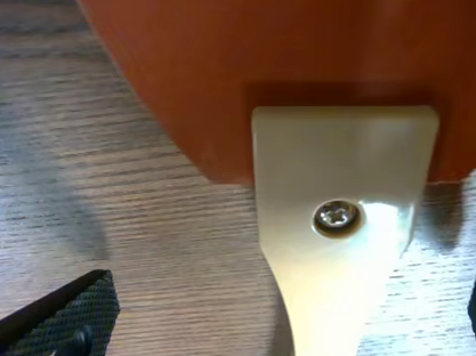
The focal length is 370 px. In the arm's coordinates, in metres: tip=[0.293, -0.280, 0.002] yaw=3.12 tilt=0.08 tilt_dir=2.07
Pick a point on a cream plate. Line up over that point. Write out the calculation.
Cream plate: at (344, 258)
Where the gripper would land: (288, 289)
Gap right in the picture ≈ 0.013 m
Gap up in the picture ≈ 0.015 m
Picture right, in the arm's axes = (cos(yaw), sin(yaw)) = (cos(3.12), sin(3.12)) = (-1.000, 0.022)
Picture up, in the arm's axes = (-sin(yaw), cos(yaw)) = (-0.022, -1.000)
Move = gap right × picture right + gap up × picture up = 0.013 × (-1.000, 0.022) + 0.015 × (-0.022, -1.000) = (-0.013, -0.015) m
Goal = tip + move = (0.293, -0.280) + (-0.013, -0.015) = (0.280, -0.295) m
Length of the move = √((-0.013)² + (-0.015)²) = 0.01985 m
Lined up before moving (within 0.02 m)? 0.01985 < 0.02, so yes
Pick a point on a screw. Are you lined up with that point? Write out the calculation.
Screw: at (337, 216)
Where the gripper would land: (288, 289)
Gap right in the picture ≈ 0.010 m
Gap up in the picture ≈ 0.026 m
Picture right, in the arm's axes = (cos(yaw), sin(yaw)) = (cos(3.12), sin(3.12)) = (-1.000, 0.022)
Picture up, in the arm's axes = (-sin(yaw), cos(yaw)) = (-0.022, -1.000)
Move = gap right × picture right + gap up × picture up = 0.010 × (-1.000, 0.022) + 0.026 × (-0.022, -1.000) = (-0.011, -0.026) m
Goal = tip + move = (0.293, -0.280) + (-0.011, -0.026) = (0.282, -0.306) m
Length of the move = √((-0.011)² + (-0.026)²) = 0.028 m
Lined up (within 0.02 m)? 0.028 ≥ 0.02, so no
